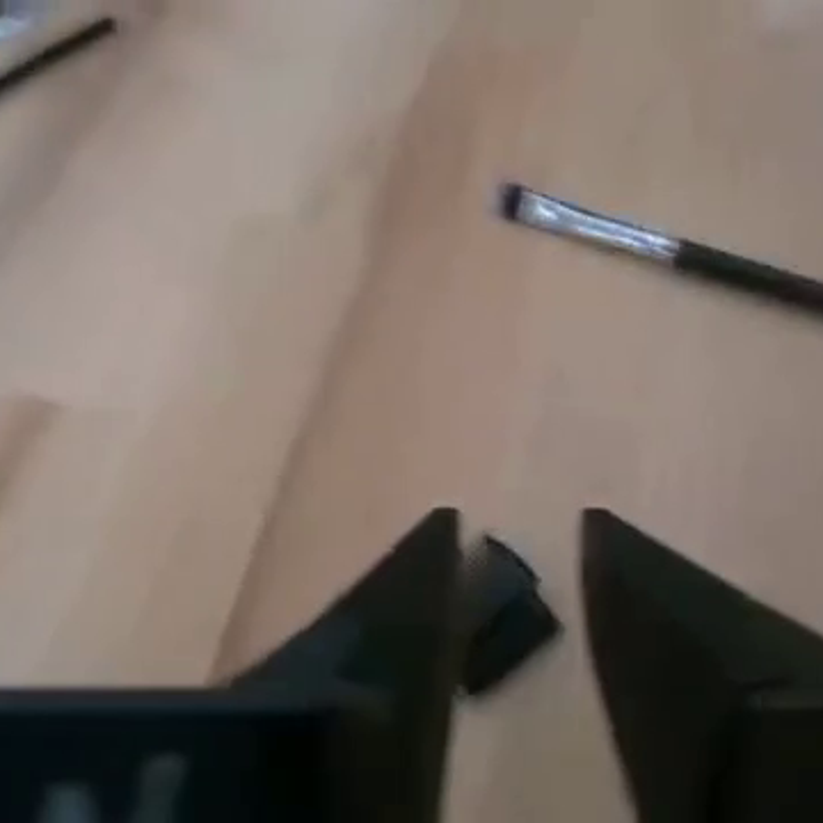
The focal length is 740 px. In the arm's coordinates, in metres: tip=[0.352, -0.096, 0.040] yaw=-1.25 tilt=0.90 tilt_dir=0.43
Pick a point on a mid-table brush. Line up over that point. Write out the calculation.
Mid-table brush: at (794, 284)
Spot straight below the gripper: (539, 631)
Error right in the picture ≈ 0.066 m
Error up in the picture ≈ 0.079 m
Picture right, in the arm's axes = (cos(yaw), sin(yaw)) = (cos(-1.25), sin(-1.25)) = (0.315, -0.949)
Picture up, in the arm's axes = (-sin(yaw), cos(yaw)) = (0.949, 0.315)
Move = error right × picture right + error up × picture up = 0.066 × (0.315, -0.949) + 0.079 × (0.949, 0.315) = (0.096, -0.038) m
Target = tip + move = (0.352, -0.096) + (0.096, -0.038) = (0.448, -0.134) m
Length of the move = √(0.096² + (-0.038)²) = 0.103 m
Lined up before the move (within 0.02 m)? 0.103 ≥ 0.02, so no
